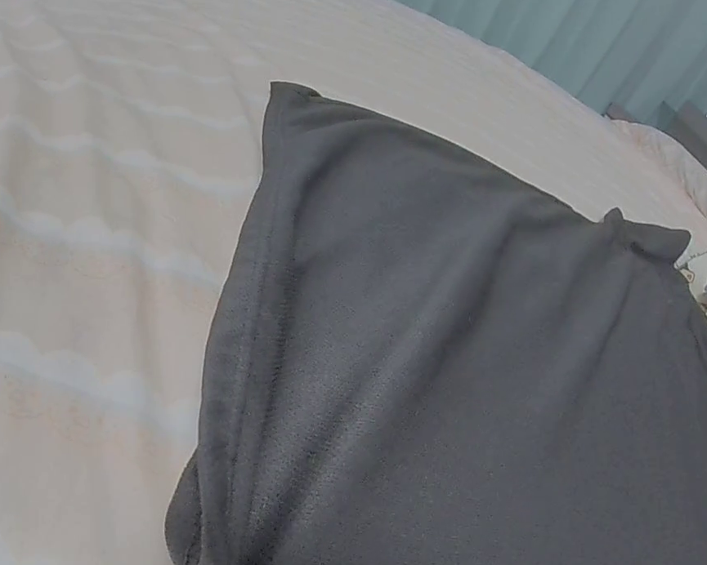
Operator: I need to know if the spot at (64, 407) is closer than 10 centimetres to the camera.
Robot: Nope
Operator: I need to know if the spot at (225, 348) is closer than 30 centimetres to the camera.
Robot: Yep
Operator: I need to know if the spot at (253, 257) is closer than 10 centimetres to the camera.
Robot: Nope
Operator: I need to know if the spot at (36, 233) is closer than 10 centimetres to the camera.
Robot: Nope
